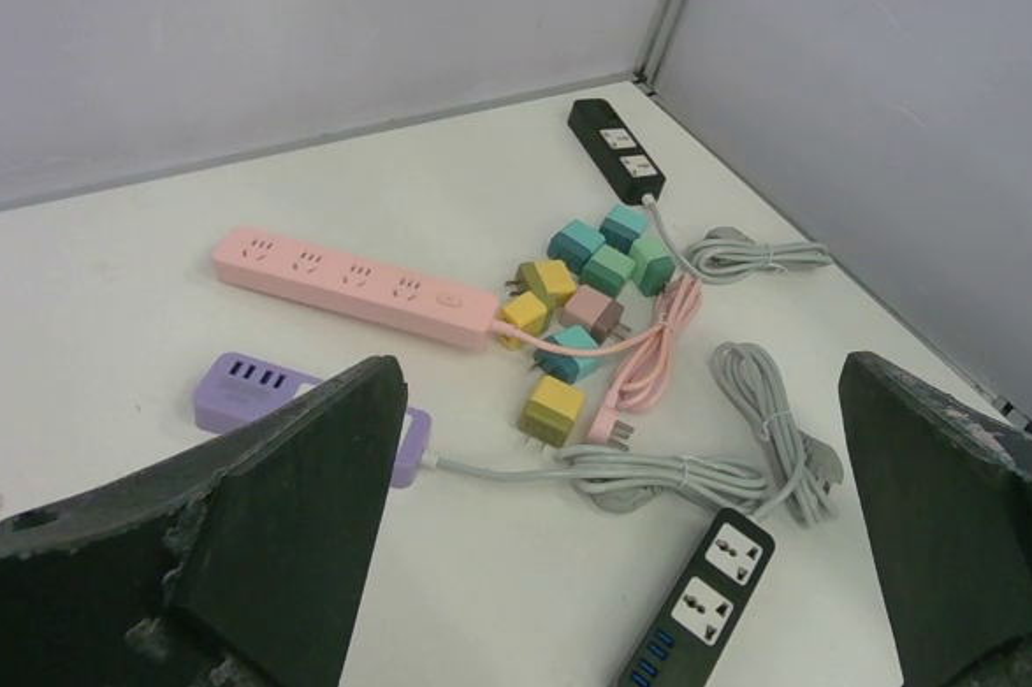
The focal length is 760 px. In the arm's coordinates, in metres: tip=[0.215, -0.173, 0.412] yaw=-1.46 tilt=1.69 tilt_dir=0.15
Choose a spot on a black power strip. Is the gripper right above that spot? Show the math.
Black power strip: pixel (683, 640)
Spot straight below the gripper: below the image
Gap right in the image ≈ 0.147 m
Gap up in the image ≈ 0.096 m
Image right, in the arm's axes = (cos(yaw), sin(yaw)) = (cos(-1.46), sin(-1.46)) = (0.111, -0.994)
Image up, in the arm's axes = (-sin(yaw), cos(yaw)) = (0.994, 0.111)
Move = gap right × image right + gap up × image up = 0.147 × (0.111, -0.994) + 0.096 × (0.994, 0.111) = (0.112, -0.135) m
New position = tip + move = (0.215, -0.173) + (0.112, -0.135) = (0.327, -0.308) m
Length of the move = √(0.112² + (-0.135)²) = 0.175 m
Lined up (within 0.02 m)? 0.175 ≥ 0.02, so no
